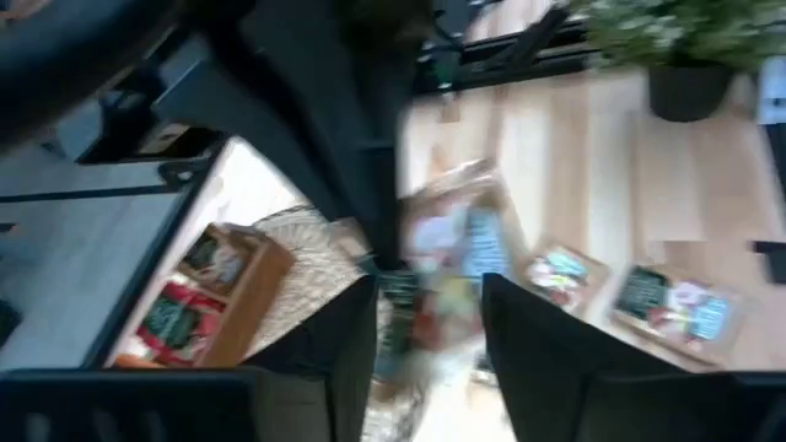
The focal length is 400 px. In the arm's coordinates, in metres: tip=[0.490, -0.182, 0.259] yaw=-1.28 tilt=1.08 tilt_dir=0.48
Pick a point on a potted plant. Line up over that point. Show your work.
Potted plant: pixel (669, 38)
Spot straight below the gripper: below the picture
Gap right in the picture ≈ 0.160 m
Gap up in the picture ≈ 0.221 m
Picture right, in the arm's axes = (cos(yaw), sin(yaw)) = (cos(-1.28), sin(-1.28)) = (0.287, -0.958)
Picture up, in the arm's axes = (-sin(yaw), cos(yaw)) = (0.958, 0.287)
Move = gap right × picture right + gap up × picture up = 0.160 × (0.287, -0.958) + 0.221 × (0.958, 0.287) = (0.258, -0.090) m
Goal = tip + move = (0.490, -0.182) + (0.258, -0.090) = (0.748, -0.272) m
Distance to move = √(0.258² + (-0.090)²) = 0.273 m
Lined up to begin with (within 0.02 m)? 0.273 ≥ 0.02, so no
